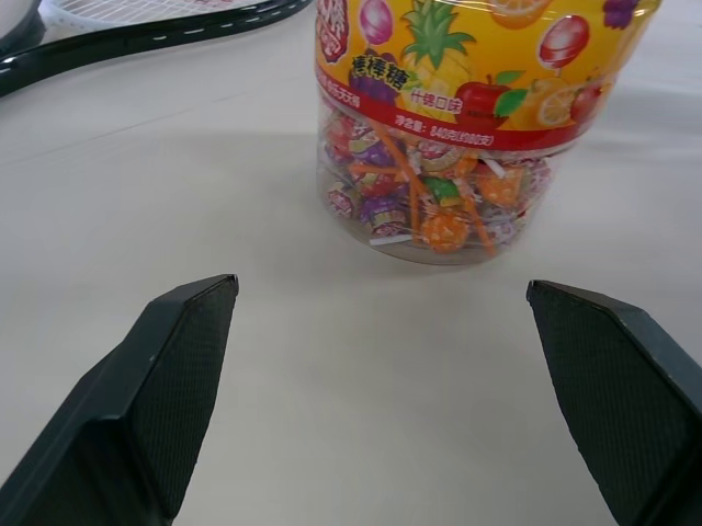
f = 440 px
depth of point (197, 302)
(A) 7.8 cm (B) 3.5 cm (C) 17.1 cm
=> (A)
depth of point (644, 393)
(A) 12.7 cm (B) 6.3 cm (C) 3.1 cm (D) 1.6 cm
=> (B)
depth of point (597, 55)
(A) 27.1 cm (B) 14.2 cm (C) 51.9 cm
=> (B)
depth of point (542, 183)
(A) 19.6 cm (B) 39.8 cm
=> (A)
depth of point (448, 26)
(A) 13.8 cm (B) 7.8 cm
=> (A)
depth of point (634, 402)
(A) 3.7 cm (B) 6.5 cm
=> (B)
